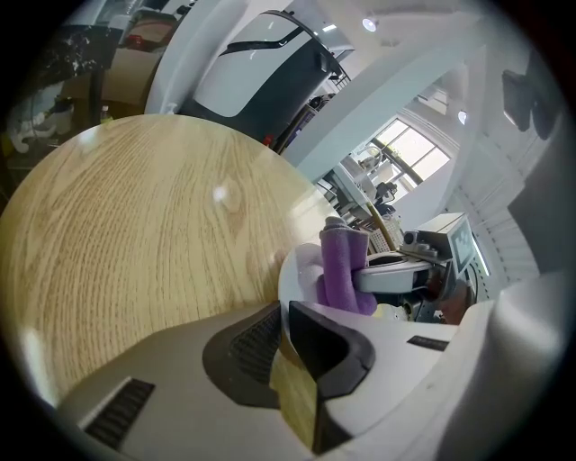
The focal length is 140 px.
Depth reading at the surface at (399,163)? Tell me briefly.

Roughly 432.2 cm from the viewpoint.

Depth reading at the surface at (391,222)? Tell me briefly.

Roughly 72.2 cm from the viewpoint.

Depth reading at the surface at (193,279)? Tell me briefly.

Roughly 7.7 cm from the viewpoint.

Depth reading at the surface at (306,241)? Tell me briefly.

Roughly 19.7 cm from the viewpoint.

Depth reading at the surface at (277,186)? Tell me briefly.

Roughly 23.3 cm from the viewpoint.

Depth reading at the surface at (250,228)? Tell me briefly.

Roughly 13.8 cm from the viewpoint.

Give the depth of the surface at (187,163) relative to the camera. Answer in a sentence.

It's roughly 12.3 cm from the lens.

